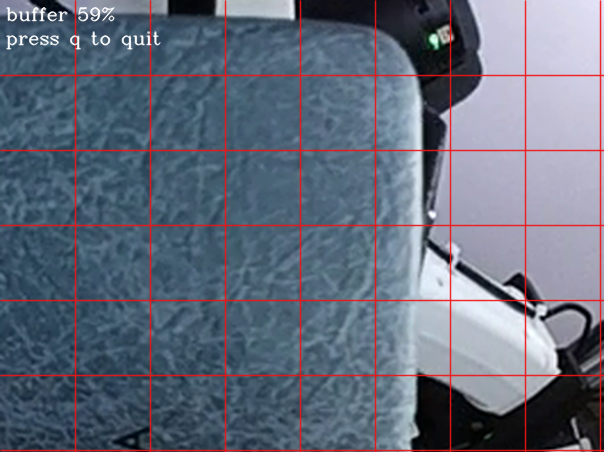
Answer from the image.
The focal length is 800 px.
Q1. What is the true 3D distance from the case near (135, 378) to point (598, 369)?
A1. 25.6 inches

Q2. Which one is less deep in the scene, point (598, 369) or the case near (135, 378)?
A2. the case near (135, 378)

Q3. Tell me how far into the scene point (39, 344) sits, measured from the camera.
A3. 3.2 inches

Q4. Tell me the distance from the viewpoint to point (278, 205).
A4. 3.4 inches

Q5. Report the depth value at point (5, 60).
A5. 3.1 inches

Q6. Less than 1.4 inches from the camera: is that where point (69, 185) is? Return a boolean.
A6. false

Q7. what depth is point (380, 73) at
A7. 3.5 inches

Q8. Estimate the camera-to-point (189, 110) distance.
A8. 3.3 inches

